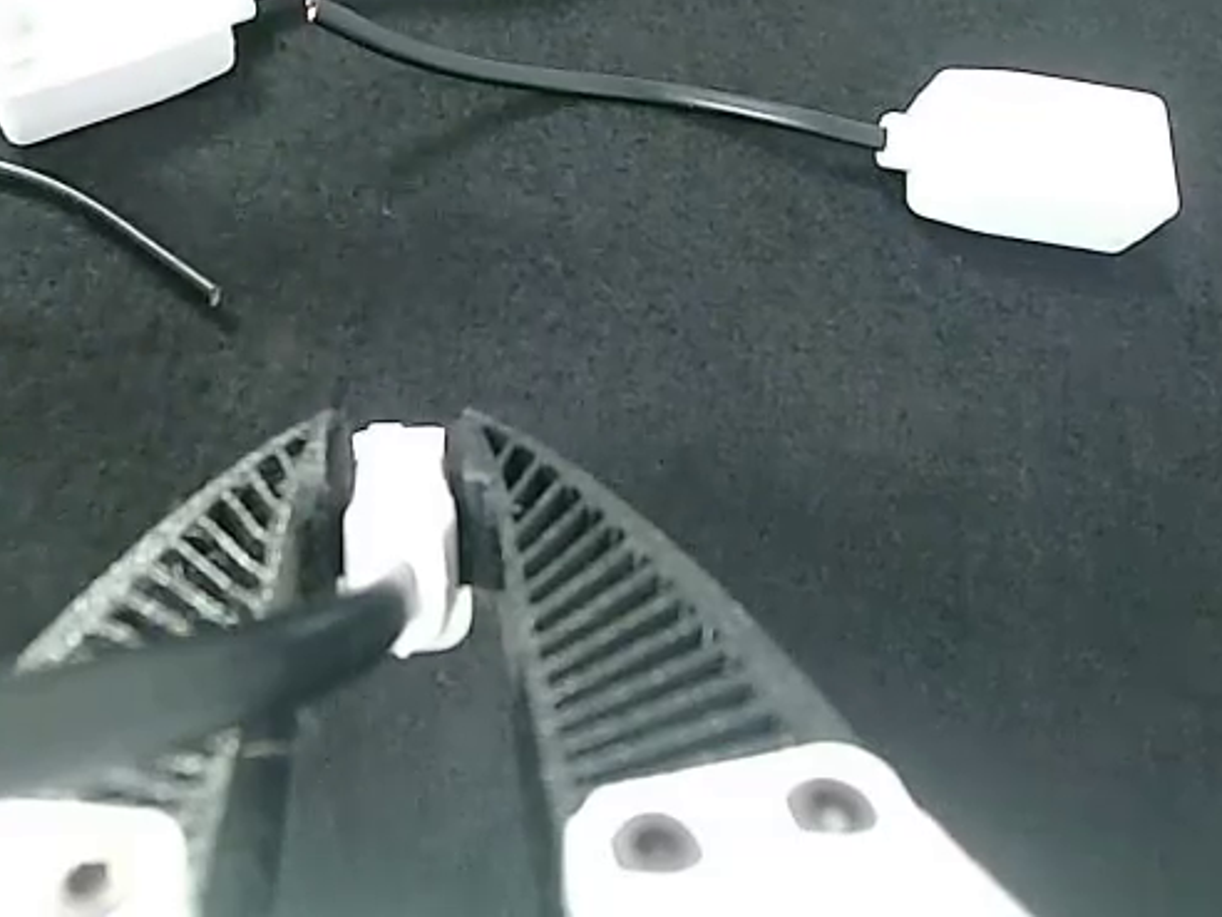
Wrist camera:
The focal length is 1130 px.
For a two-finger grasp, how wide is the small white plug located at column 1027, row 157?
3.2 cm

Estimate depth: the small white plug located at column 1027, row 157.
21.9 cm

